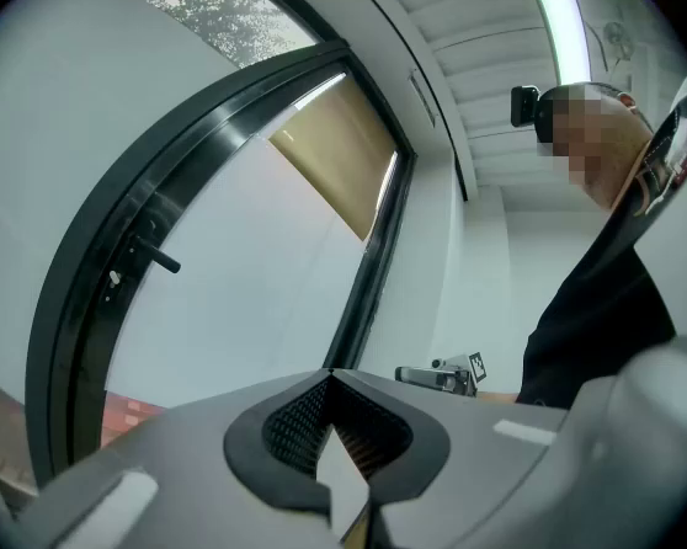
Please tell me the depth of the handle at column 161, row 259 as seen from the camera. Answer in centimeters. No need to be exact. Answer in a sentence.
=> The handle at column 161, row 259 lies at roughly 28 centimeters from the camera.
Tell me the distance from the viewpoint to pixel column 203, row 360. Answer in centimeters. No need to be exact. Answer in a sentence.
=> Pixel column 203, row 360 sits 38 centimeters from the camera.
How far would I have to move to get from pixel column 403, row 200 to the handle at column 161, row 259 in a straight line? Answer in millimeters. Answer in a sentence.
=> distance from pixel column 403, row 200 to the handle at column 161, row 259 is roughly 1146 millimeters
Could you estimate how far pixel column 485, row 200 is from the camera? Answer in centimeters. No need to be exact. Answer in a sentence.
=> The range from the camera to pixel column 485, row 200 is 125 centimeters.
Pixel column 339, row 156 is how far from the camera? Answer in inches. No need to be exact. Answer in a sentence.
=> The distance from the camera to pixel column 339, row 156 is 28 inches.
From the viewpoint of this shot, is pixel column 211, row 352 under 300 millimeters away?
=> no
